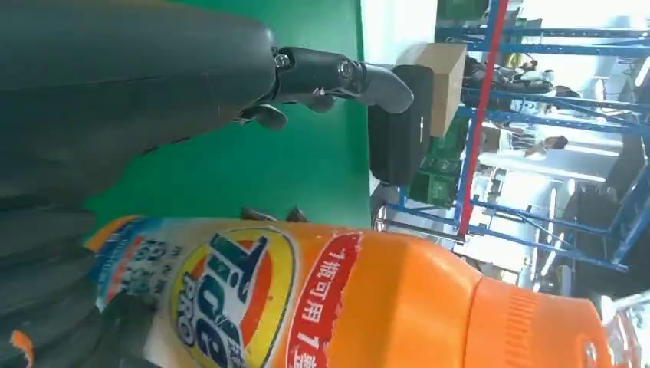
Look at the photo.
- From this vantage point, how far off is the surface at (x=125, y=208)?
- 30.2 centimetres
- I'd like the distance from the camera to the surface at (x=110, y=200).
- 28.8 centimetres
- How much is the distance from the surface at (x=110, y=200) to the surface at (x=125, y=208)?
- 1.6 centimetres
